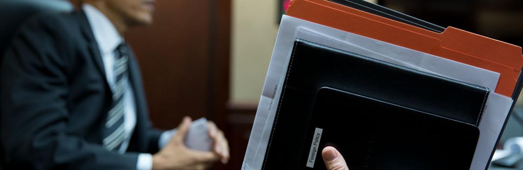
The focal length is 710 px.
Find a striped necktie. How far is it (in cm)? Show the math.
Position in the image: (117, 102)
Edge pixels: (112, 149), (124, 43)
Size in pixels = √((124 - 112)² + (149 - 43)²) = 107 px
True size ≈ 25.9 cm
Distance from the camera = focal length · true size / size in pixels = 710 · 25.9 / 107 = 171.9 cm
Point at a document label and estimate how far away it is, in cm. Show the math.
Position in the image: (314, 147)
Edge pixels: (310, 167), (319, 128)
Size in pixels = √((319 - 310)² + (167 - 128)²) = 40 px
True size ≈ 6.0 cm
Distance from the camera = focal length · true size / size in pixels = 710 · 6.0 / 40 = 106.5 cm
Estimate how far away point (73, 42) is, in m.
1.660
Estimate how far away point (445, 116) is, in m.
1.071
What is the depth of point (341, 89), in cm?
106.2
